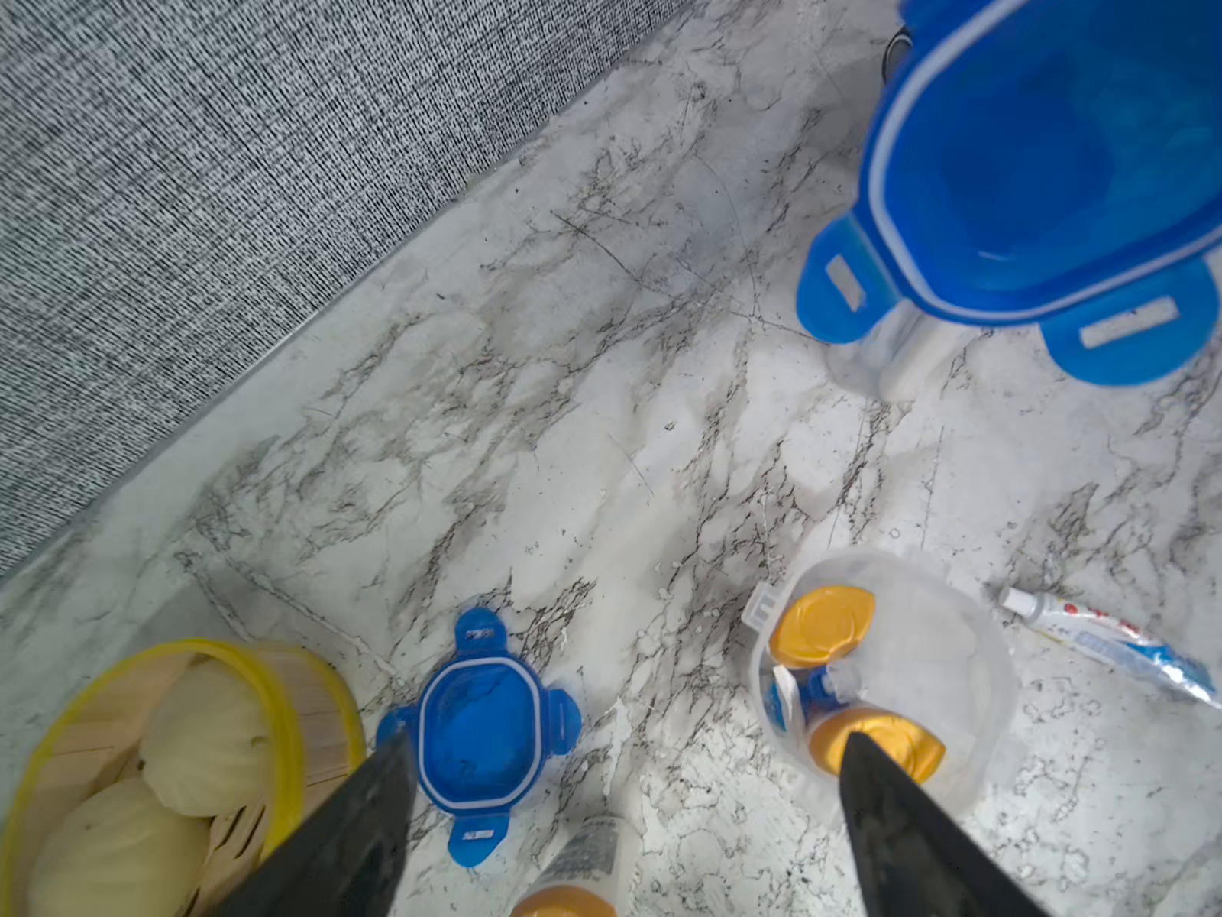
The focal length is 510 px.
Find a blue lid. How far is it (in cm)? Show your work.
Pixel: (486, 724)
Endpoints: (421, 695), (534, 782)
Apparent size = √((534 - 421)² + (782 - 695)²) = 143 px
Physical size ≈ 8.2 cm
Depth = focal length × physical size / apparent size = 510 × 8.2 / 143 = 29.2 cm
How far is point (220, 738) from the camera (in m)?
0.262
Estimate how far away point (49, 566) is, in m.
0.374
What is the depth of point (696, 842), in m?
0.272
